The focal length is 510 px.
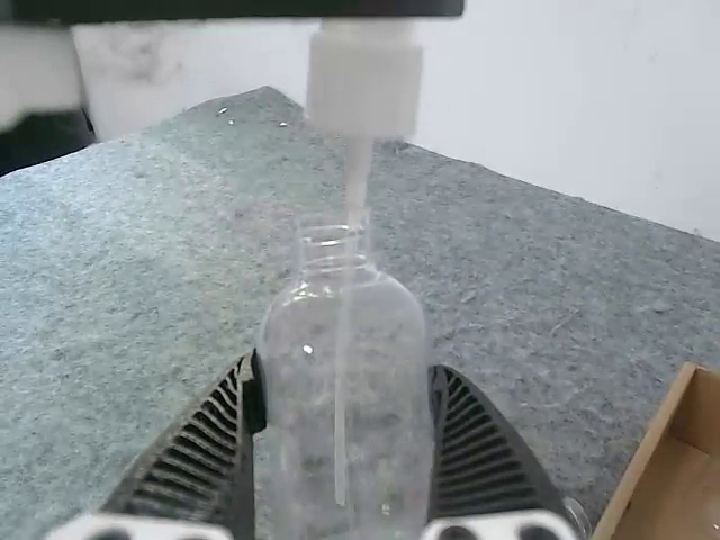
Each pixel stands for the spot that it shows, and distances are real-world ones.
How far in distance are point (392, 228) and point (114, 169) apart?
0.291 m

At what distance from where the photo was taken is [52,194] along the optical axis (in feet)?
1.534

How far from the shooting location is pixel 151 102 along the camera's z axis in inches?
34.39

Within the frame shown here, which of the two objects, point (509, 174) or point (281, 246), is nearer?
point (281, 246)

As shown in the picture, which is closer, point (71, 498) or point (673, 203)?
point (71, 498)

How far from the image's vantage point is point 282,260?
374 mm

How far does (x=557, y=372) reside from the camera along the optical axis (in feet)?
0.953

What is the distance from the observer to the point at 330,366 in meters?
0.123

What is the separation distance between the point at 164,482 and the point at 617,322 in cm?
30.3

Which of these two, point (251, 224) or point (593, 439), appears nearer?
point (593, 439)

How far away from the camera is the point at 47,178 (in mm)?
490

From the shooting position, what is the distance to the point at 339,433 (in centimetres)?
12.6

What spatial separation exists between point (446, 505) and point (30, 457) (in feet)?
0.879

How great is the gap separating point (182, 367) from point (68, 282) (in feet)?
0.442

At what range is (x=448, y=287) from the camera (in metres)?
0.345

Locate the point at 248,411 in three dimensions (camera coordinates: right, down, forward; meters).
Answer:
(-0.027, 0.031, 0.112)

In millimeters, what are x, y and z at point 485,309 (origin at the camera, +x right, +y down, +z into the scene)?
(75, 25, 329)

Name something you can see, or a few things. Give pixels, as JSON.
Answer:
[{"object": "clear bottle", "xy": [343, 395]}]
